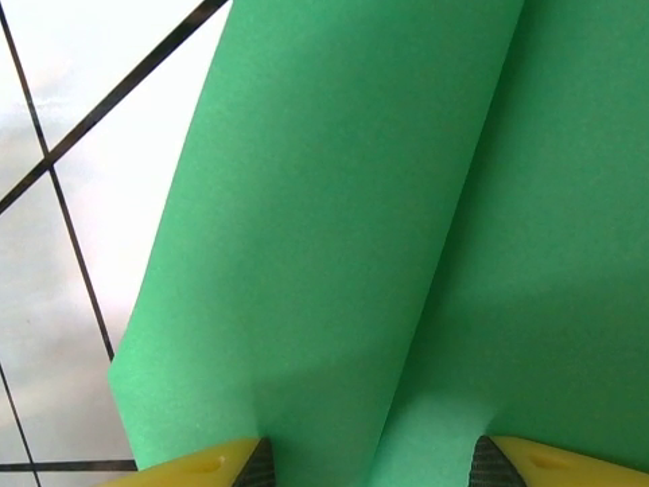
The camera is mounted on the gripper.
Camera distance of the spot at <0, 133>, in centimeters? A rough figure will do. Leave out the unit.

19

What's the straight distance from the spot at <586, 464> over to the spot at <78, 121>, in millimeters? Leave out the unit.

152

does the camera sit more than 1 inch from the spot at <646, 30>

Yes.

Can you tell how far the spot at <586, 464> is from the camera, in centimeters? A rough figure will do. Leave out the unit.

7

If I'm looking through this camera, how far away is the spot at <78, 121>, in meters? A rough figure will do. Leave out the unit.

0.16

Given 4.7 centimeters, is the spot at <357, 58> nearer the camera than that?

No.

